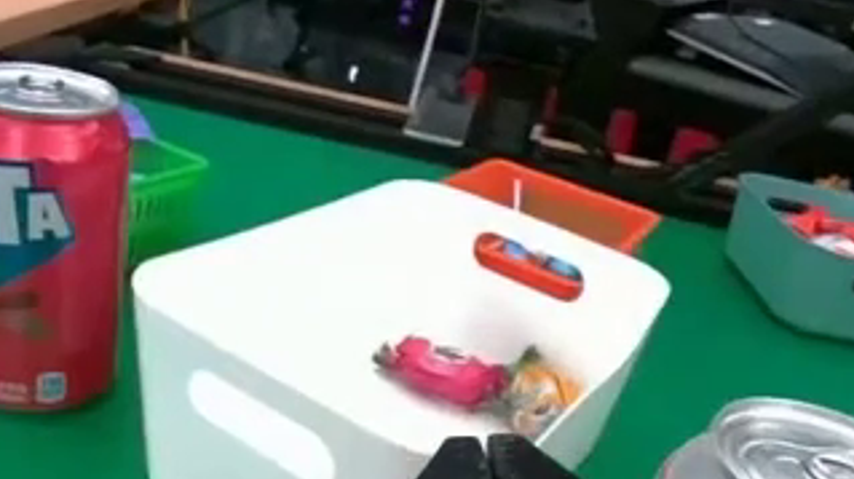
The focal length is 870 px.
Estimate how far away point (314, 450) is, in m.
0.26
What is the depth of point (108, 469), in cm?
32.3
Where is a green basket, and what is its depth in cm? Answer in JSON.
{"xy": [820, 287], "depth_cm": 53.3}
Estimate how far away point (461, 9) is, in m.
1.11
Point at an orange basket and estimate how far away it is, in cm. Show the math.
Position in the image: (563, 202)
Endpoints: (471, 169), (647, 235)
Size in the image = sqrt((647 - 471)^2 + (235 - 169)^2) = 188 px
True size ≈ 11.4 cm
Distance = focal length * true size / size in the image = 870 * 11.4 / 188 = 52.8 cm
